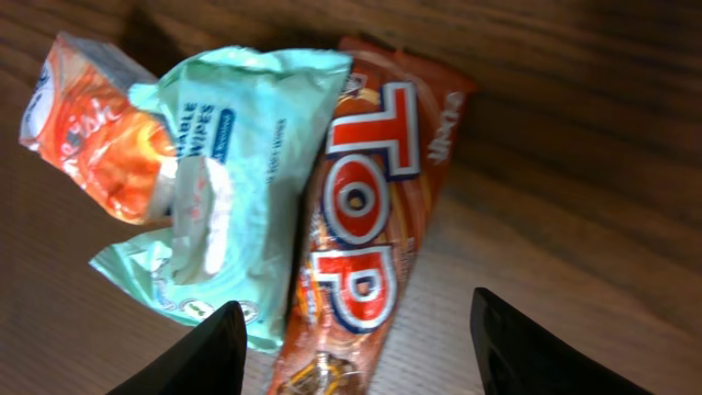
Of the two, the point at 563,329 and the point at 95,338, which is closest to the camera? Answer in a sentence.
Between the point at 95,338 and the point at 563,329, the nearer to the camera turns out to be the point at 563,329.

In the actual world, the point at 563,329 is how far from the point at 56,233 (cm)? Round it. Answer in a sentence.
Between the point at 563,329 and the point at 56,233, the distance is 25 cm.

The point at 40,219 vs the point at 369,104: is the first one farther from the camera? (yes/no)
yes

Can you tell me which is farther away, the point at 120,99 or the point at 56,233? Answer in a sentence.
Given the point at 120,99 and the point at 56,233, the farther one from the lens is the point at 56,233.

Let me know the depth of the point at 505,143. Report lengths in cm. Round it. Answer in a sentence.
From the lens, the point at 505,143 is about 13 cm away.

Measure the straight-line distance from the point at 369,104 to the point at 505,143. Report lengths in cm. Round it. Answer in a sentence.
The point at 505,143 lies at a distance from the point at 369,104 of about 5 cm.

